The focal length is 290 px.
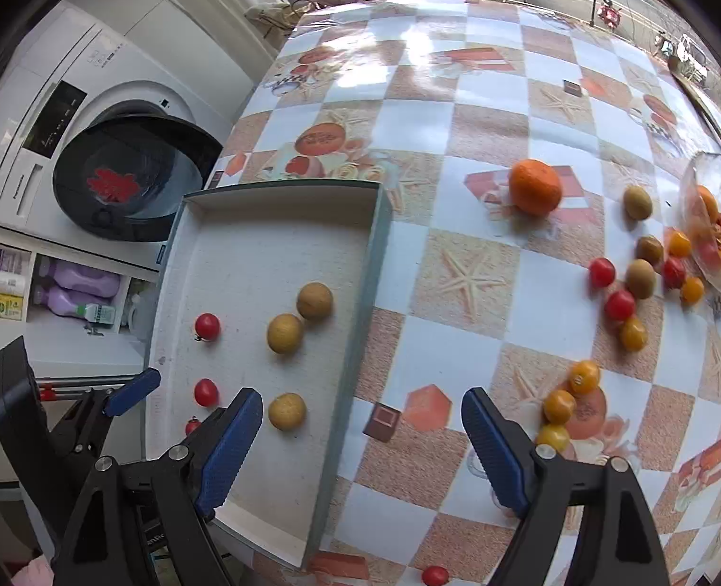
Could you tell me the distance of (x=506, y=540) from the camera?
134mm

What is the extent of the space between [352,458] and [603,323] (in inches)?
7.93

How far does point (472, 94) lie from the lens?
20.6 cm

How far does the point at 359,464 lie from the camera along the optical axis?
182 mm

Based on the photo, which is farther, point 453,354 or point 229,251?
point 229,251

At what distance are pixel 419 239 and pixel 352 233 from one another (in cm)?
4.9

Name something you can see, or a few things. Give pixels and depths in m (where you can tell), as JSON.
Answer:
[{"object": "shallow white tray", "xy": [283, 204], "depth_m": 0.236}, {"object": "clear plastic bag", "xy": [715, 227]}, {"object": "washing machine", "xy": [83, 132]}]

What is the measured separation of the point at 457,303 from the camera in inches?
7.19

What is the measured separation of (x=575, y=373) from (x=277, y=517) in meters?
0.26

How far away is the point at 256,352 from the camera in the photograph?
0.719 ft

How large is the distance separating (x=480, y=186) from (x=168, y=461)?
231 millimetres

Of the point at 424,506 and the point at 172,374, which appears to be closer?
the point at 424,506

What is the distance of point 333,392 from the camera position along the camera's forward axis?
0.19m

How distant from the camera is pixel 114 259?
65.4 cm

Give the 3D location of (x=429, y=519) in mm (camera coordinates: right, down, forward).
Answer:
(49, 160, 157)

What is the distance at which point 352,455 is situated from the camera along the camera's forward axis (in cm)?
18.5

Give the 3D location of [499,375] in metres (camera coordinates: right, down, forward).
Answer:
(0.088, 0.051, 0.165)

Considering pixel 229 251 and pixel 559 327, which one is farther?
pixel 229 251
